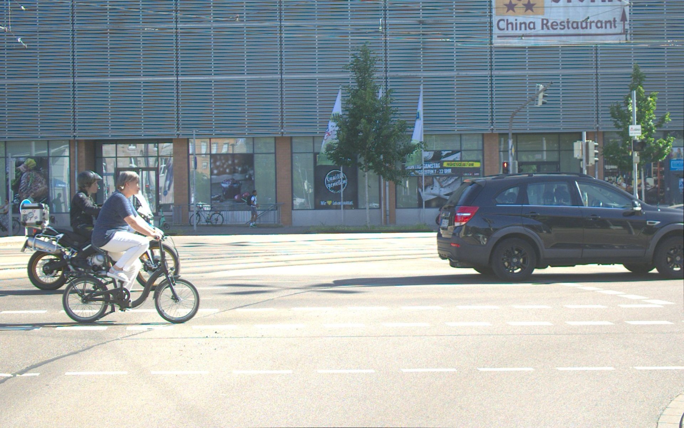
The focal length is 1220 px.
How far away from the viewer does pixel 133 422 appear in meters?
8.06

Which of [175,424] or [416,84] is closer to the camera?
[175,424]

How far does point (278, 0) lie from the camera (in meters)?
62.7

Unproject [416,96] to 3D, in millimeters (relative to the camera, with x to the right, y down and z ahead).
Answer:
(3933, -5732, 62287)

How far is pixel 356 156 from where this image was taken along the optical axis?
179ft

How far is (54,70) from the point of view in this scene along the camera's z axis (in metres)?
63.0

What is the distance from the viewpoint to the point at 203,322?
13730 mm

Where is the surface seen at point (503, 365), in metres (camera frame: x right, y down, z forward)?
(1.43, 1.36, 10.67)

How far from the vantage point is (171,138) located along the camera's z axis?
6561 cm

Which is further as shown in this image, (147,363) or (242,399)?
(147,363)

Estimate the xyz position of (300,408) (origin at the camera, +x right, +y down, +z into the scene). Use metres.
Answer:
(-0.28, 1.40, 8.67)

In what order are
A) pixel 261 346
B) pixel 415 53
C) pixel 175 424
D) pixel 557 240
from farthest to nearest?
pixel 415 53
pixel 557 240
pixel 261 346
pixel 175 424

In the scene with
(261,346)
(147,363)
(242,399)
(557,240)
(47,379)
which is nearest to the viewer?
(242,399)

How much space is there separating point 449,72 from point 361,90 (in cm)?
914

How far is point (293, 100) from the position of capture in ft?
206

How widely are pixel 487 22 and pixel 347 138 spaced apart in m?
9.46

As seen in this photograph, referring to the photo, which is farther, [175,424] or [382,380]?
[382,380]

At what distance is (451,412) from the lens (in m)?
8.55

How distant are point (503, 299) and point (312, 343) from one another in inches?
199

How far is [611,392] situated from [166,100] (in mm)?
54827

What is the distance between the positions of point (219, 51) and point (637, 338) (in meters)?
51.9

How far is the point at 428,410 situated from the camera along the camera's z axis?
8.59m

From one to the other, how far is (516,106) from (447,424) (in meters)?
55.1
